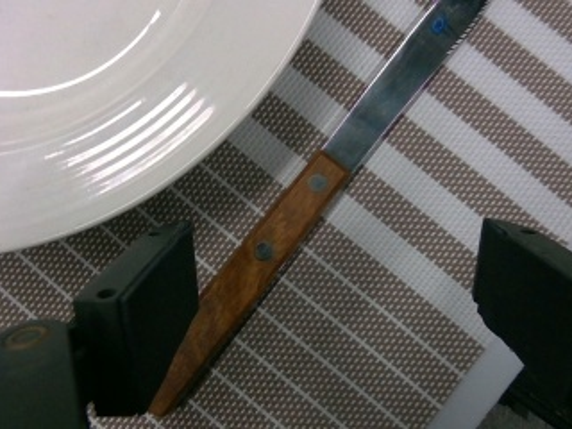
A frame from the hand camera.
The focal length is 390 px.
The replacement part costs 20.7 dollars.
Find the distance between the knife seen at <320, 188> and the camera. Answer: 13.2 cm.
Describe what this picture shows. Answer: A knife with a wooden handle lies beside a white plate on a brown and white striped woven surface, with dark gripper fingers at the left and right edges.
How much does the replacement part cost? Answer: The replacement part costs 20.7 dollars.
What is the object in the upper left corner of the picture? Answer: It is a shiny white plate.
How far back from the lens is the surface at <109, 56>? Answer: 13.0 cm.
